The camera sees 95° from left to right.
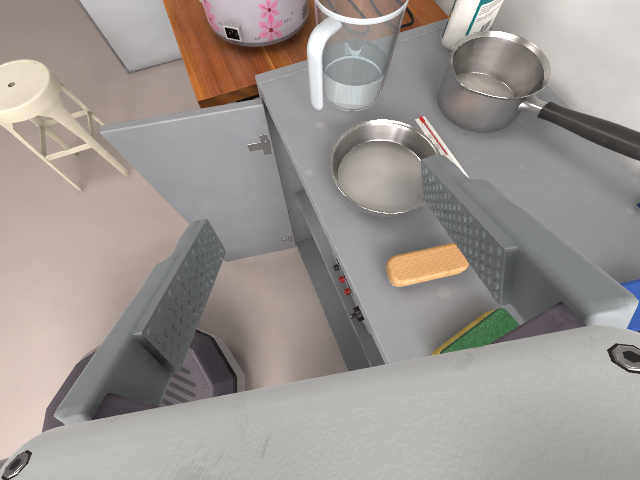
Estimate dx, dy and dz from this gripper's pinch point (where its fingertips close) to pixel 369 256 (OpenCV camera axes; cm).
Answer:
(6.7, 3.6, 23.8)

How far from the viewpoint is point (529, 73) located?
447mm

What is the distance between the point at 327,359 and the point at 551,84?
98.1 centimetres

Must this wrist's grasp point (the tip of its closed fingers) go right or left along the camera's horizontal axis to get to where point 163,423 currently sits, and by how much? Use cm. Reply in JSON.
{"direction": "left", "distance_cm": 2.3}

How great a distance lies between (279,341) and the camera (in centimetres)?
110.4

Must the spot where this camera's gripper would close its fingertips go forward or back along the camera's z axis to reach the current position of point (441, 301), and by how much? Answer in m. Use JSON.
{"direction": "forward", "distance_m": 0.215}

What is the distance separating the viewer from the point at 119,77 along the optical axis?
164.3 cm

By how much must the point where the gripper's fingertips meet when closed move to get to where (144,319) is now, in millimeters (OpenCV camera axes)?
(-53, 40, -52)

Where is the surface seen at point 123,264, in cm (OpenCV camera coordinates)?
(-81.8, 10.2, 122.5)

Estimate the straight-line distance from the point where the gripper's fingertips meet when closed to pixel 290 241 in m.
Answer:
0.964

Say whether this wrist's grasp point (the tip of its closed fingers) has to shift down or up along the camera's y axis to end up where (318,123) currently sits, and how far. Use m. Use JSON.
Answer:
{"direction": "up", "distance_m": 0.171}

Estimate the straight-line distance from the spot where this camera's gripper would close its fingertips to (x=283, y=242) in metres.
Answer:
0.966

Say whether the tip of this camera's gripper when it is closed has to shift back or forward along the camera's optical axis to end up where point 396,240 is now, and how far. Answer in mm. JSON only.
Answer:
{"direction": "forward", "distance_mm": 247}

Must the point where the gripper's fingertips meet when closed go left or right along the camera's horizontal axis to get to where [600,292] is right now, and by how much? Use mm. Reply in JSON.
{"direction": "right", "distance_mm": 58}

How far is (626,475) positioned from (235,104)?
0.587 metres

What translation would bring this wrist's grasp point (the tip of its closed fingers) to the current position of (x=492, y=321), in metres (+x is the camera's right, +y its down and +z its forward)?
(0.190, 0.104, 0.175)

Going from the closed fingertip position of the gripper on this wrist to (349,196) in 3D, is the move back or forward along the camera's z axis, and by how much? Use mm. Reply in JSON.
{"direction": "forward", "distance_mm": 259}

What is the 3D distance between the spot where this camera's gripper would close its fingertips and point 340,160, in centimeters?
30.0

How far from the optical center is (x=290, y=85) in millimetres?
502

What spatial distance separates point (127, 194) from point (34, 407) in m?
0.866
